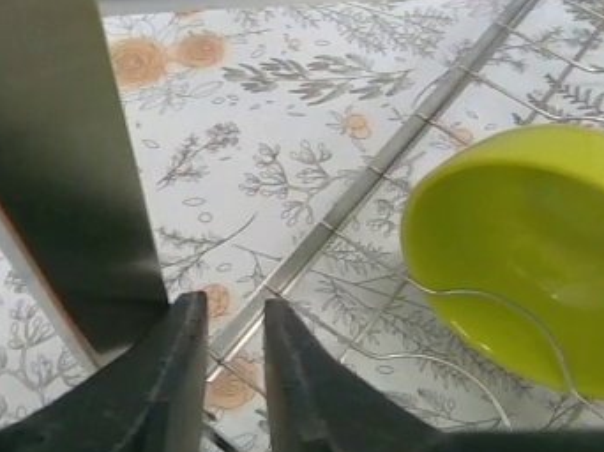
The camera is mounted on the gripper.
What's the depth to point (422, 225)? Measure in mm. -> about 270 mm
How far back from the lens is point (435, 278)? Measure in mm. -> about 283 mm
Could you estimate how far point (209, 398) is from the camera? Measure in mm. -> about 313 mm
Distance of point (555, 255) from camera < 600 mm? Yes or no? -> yes
